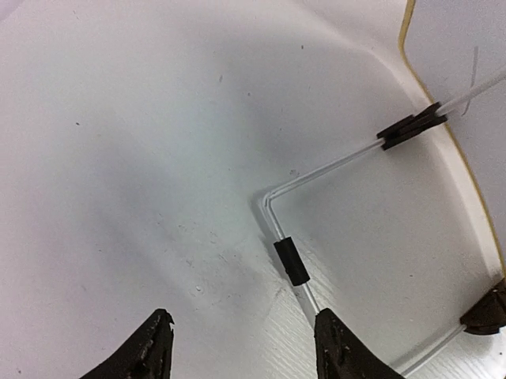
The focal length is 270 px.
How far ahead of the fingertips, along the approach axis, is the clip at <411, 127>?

11.2 cm

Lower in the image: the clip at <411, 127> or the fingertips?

the fingertips

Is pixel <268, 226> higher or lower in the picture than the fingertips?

higher

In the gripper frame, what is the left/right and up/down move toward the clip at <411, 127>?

right by 12.3 cm / up by 5.2 cm

